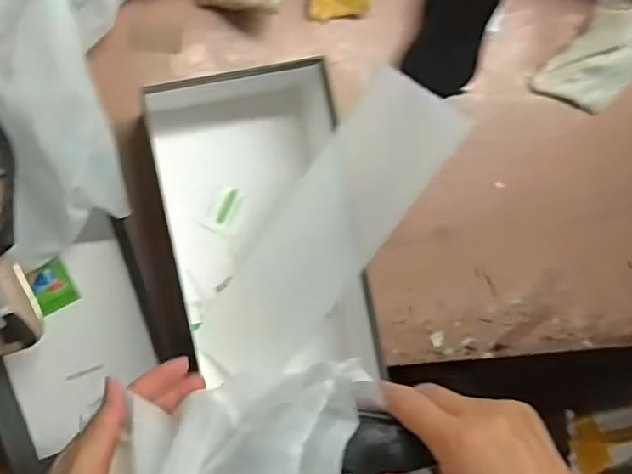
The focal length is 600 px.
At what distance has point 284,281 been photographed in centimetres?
53.7

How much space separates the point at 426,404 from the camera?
361mm

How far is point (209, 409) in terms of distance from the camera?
1.148 feet

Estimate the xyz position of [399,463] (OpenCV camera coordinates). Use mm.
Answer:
(47, 132, 358)

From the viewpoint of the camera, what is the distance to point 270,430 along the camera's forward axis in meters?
0.348

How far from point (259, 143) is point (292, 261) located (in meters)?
0.120

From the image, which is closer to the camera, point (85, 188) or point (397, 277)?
point (85, 188)

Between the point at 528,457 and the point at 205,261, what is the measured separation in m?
0.319

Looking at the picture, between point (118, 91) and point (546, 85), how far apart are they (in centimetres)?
42.3

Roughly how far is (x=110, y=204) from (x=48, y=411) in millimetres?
207

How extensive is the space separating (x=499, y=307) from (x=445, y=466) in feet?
1.050

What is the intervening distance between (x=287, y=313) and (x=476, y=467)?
0.234 metres

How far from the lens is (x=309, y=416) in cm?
34.7

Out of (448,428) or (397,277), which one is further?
(397,277)

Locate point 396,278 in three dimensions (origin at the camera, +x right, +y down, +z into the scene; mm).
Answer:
(76, 42, 623)

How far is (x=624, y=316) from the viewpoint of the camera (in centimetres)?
68.5

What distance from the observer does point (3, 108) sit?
0.475m

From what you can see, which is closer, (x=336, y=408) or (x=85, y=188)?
(x=336, y=408)

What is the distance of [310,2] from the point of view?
1.955 ft

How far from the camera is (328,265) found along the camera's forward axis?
1.714 ft

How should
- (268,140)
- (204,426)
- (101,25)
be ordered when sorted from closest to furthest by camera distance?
(204,426), (101,25), (268,140)

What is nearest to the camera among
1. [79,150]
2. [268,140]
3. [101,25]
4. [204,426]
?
[204,426]

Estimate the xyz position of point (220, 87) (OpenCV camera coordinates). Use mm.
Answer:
(-88, -134, 541)
